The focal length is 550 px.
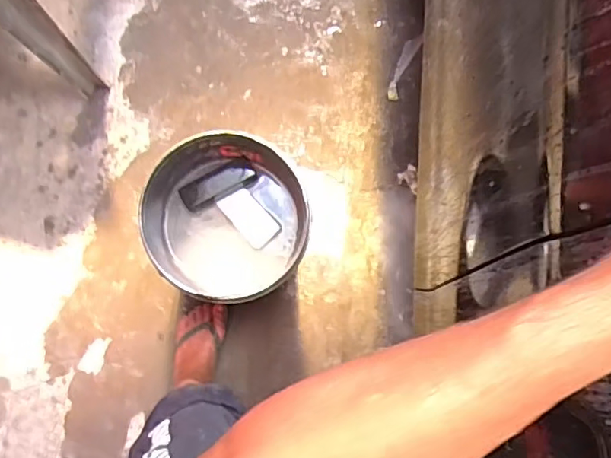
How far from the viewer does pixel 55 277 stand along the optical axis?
1.234m

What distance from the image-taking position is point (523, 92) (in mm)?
479

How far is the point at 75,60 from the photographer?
3.782 feet

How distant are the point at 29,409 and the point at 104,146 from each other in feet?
1.990

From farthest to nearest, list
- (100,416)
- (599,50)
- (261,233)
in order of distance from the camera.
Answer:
1. (100,416)
2. (261,233)
3. (599,50)

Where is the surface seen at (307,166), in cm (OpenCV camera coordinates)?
(0.2, -13.9, 126.0)

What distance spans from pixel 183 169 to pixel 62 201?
0.372 metres

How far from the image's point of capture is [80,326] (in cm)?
121.3

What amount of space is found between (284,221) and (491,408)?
869 millimetres

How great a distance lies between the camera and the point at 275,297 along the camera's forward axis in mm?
1265

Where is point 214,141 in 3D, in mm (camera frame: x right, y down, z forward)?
(-164, -157, 1001)

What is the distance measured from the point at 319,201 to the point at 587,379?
40.04 inches

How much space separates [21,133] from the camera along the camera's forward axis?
4.134 ft

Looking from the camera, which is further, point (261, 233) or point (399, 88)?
point (399, 88)

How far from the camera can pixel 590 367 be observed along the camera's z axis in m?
0.232

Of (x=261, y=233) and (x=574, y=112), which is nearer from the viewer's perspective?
(x=574, y=112)

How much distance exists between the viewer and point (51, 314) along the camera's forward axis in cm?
122.8

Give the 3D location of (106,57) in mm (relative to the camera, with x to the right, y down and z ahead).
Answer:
(-459, -394, 1284)

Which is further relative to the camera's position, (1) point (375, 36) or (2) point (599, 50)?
(1) point (375, 36)

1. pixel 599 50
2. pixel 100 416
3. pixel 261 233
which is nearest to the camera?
pixel 599 50

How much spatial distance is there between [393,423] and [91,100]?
121.3cm

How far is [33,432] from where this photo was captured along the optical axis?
3.903 ft

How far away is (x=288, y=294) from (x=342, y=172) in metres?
0.307
